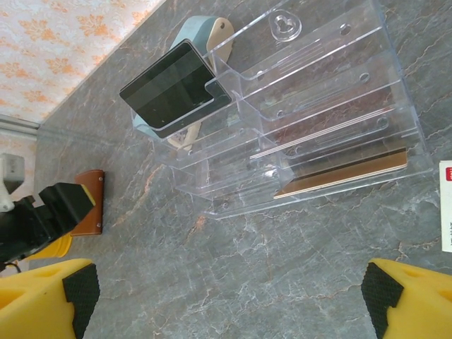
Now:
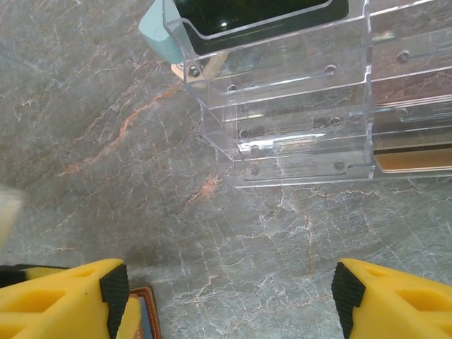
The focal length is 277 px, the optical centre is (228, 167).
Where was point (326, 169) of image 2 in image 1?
[271, 197]
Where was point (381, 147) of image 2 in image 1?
[304, 173]
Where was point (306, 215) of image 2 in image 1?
[262, 234]
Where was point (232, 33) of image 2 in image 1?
[172, 124]
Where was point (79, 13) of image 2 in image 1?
[115, 108]
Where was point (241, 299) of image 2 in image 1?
[229, 305]
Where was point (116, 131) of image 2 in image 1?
[142, 189]
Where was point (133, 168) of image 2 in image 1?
[155, 214]
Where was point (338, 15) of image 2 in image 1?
[226, 102]
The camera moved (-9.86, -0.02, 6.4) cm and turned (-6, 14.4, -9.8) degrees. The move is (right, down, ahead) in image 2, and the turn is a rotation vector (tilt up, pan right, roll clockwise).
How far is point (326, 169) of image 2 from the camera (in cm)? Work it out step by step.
In image 1: (271, 197)
Lens distortion: small
Without the rotation = (271, 197) rotated by (6, -14.4, 9.8) degrees = (198, 169)
Shift in x = 198 − 326 = -128 px
Pixels from centre = 198 − 228 = -30 px
Depth = (focal length × move right − pixels from centre × move ahead) / shift = (277 × (-9.86) − (-30) × 6.4) / (-128) = (-2731.22 − (-192)) / (-128) = -2539.22 / (-128) = 19.8 cm
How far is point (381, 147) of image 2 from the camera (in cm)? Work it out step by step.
In image 1: (304, 173)
Lens distortion: small
Without the rotation = (304, 173) rotated by (6, -14.4, 9.8) degrees = (233, 151)
Shift in x = 233 − 381 = -148 px
Pixels from centre = 233 − 228 = 5 px
Depth = (focal length × move right − pixels from centre × move ahead) / shift = (277 × (-9.86) − 5 × 6.4) / (-148) = (-2731.22 − 32) / (-148) = -2763.22 / (-148) = 18.7 cm
